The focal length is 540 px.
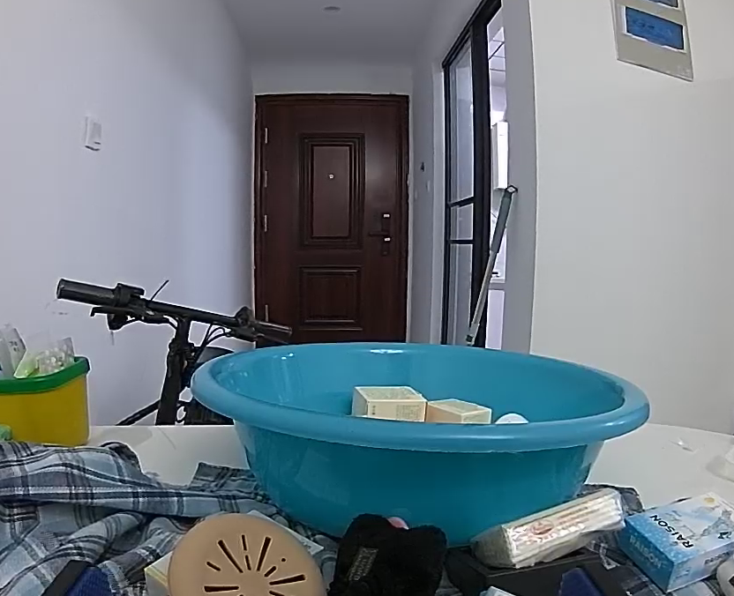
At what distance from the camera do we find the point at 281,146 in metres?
4.18

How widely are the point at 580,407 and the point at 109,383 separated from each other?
1.38 m

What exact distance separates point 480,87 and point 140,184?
5.641 ft

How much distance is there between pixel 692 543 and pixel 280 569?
23.8 centimetres

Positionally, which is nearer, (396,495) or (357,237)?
(396,495)

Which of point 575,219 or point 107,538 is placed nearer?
point 107,538

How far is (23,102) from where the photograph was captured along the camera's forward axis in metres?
0.93

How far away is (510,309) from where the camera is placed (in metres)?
1.87

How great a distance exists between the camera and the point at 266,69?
408.5 cm

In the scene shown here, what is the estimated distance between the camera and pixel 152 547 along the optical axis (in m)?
0.27

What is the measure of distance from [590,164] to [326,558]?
5.368 feet

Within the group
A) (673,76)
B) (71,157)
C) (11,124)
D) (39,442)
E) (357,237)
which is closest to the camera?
(39,442)

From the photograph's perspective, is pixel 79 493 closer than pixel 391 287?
Yes

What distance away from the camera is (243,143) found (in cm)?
372.1

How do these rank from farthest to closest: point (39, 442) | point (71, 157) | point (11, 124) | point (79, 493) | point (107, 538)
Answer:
point (71, 157)
point (11, 124)
point (39, 442)
point (79, 493)
point (107, 538)

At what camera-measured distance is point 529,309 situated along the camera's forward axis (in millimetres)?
1694

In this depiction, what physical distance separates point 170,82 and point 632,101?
1.68 m

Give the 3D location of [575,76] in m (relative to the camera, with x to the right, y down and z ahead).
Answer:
(0.678, -0.755, 1.592)

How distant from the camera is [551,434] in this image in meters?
0.26

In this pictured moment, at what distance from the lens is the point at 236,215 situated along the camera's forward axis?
11.451ft

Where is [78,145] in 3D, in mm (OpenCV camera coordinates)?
(-718, -422, 1214)

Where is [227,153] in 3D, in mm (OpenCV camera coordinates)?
(-821, -896, 3139)

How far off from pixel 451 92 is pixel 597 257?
74.35 inches
